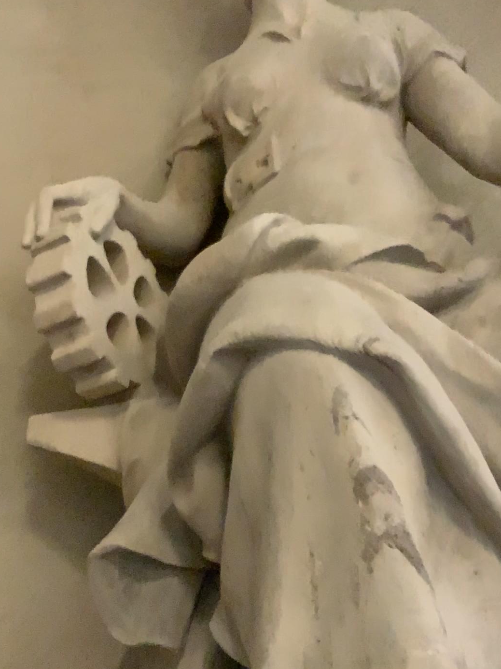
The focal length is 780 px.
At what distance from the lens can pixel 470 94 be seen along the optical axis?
2257mm

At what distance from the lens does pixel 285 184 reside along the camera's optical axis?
210cm

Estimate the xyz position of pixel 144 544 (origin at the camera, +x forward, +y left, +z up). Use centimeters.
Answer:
(157, 22, -42)

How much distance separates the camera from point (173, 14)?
3.09m

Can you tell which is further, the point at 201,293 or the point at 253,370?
the point at 201,293

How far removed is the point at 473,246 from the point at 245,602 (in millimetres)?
1279

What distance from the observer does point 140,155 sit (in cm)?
284

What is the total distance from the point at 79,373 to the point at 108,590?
51 centimetres

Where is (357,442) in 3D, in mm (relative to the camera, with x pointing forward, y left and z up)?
(1073, -148, -149)

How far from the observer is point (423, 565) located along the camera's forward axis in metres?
1.02

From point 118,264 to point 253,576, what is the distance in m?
1.07

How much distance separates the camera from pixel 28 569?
2127 millimetres

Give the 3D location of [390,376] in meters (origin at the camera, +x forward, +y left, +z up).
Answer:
(1.16, -0.21, -0.06)

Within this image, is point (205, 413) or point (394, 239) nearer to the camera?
point (205, 413)

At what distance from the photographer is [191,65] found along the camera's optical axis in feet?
9.87

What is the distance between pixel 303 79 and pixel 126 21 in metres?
1.03

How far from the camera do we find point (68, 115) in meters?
2.72

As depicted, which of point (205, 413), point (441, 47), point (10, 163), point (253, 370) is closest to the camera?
point (253, 370)

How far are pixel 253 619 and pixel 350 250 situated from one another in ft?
2.63

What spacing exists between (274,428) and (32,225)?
0.99 m

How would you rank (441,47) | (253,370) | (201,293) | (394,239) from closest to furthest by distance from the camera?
1. (253,370)
2. (201,293)
3. (394,239)
4. (441,47)

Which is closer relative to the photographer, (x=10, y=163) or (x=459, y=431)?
(x=459, y=431)

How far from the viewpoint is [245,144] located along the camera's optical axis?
88.8 inches
